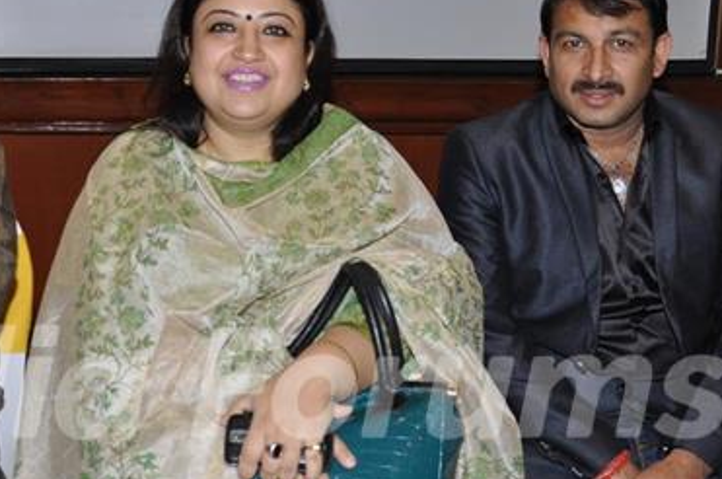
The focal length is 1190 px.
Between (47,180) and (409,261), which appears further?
(47,180)

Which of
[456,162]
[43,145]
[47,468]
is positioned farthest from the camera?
[43,145]

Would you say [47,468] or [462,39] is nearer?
[47,468]

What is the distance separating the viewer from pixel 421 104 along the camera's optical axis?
351cm

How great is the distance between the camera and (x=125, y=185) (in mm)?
1832

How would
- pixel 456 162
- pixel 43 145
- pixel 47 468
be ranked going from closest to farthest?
1. pixel 47 468
2. pixel 456 162
3. pixel 43 145

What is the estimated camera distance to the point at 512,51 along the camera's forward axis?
3648 mm

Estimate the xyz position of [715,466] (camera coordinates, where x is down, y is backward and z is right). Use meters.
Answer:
(0.36, -1.97, 0.57)

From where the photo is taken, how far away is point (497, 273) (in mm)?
2054

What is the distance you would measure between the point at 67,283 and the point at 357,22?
1881mm

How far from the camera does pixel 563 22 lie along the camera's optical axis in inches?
79.5

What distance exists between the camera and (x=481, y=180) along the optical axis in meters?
2.05

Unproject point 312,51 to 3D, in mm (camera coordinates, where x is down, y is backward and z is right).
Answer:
(-315, -1983, -82)

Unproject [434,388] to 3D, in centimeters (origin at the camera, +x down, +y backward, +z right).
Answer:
(21, -167, 10)

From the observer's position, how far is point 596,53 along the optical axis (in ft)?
6.54

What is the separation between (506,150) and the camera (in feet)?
6.72

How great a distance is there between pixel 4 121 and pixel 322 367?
1983mm

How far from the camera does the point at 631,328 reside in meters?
2.07

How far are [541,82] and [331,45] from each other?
166cm

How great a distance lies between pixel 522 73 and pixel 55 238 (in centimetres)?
149

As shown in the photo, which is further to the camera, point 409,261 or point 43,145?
point 43,145

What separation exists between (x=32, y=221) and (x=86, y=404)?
180 cm

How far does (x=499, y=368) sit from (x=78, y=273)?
0.71 meters
